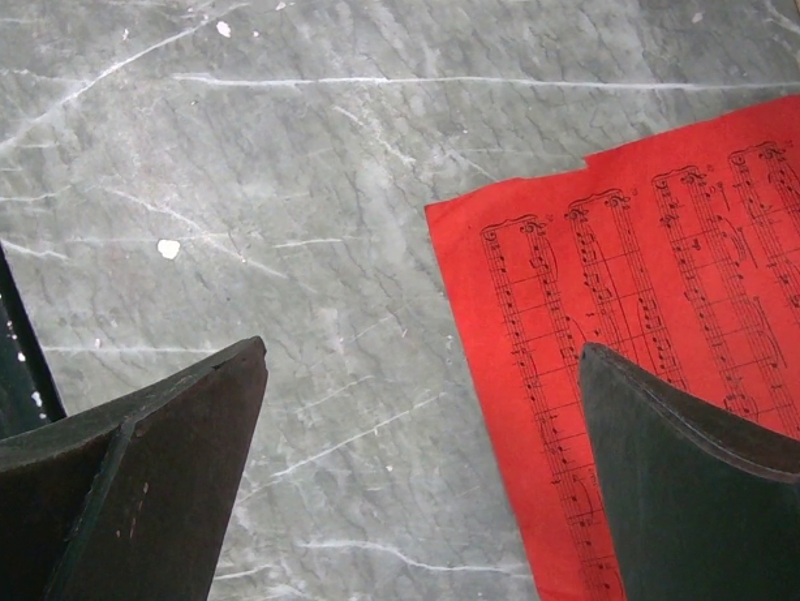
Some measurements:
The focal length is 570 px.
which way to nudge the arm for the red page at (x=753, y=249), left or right The answer is right.
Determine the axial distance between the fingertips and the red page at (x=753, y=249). 0.096 meters forward.
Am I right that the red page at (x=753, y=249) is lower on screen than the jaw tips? No.
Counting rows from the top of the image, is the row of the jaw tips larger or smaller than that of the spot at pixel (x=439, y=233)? The row number is larger for the jaw tips.
